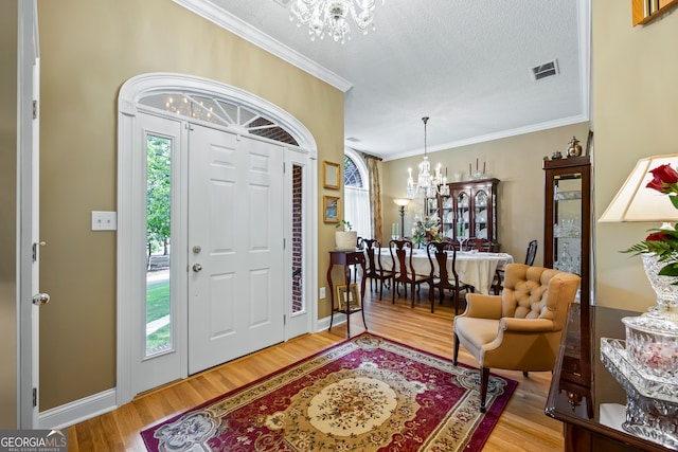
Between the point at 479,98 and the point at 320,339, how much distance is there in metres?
3.87

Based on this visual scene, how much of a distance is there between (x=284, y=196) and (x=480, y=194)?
4257 millimetres

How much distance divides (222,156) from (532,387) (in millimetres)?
3061

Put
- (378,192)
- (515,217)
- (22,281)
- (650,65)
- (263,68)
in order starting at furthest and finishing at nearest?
1. (378,192)
2. (515,217)
3. (263,68)
4. (650,65)
5. (22,281)

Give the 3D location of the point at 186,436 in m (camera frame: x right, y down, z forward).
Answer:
(-0.88, 1.21, 1.64)

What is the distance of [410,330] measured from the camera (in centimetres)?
325

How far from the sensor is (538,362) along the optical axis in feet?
6.02

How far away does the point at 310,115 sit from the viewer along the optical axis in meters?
3.21

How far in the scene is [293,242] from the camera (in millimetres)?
3152

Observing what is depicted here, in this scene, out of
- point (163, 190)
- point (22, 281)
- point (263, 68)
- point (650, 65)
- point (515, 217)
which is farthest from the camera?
point (515, 217)

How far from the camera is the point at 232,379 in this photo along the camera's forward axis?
88.5 inches

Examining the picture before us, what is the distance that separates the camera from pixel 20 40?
0.89 metres

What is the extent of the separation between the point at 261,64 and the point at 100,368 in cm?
279

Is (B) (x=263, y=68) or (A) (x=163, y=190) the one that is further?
(B) (x=263, y=68)

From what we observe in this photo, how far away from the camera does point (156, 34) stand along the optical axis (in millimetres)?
2111

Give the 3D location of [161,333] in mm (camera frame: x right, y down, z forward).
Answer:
(-1348, 821, 2156)

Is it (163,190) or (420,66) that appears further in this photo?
(420,66)

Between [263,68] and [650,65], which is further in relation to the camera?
[263,68]

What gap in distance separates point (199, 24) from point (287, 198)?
1.64 m

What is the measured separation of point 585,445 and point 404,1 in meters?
2.83

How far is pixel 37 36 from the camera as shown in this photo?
1.53 meters

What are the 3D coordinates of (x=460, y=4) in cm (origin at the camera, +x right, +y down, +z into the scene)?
(99, -181, 232)

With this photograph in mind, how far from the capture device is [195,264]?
2309 mm
